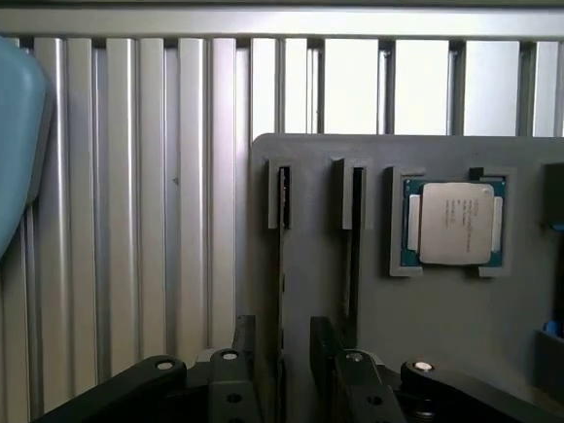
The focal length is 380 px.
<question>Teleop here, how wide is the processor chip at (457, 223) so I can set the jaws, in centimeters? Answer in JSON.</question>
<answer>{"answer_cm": 3.8}</answer>
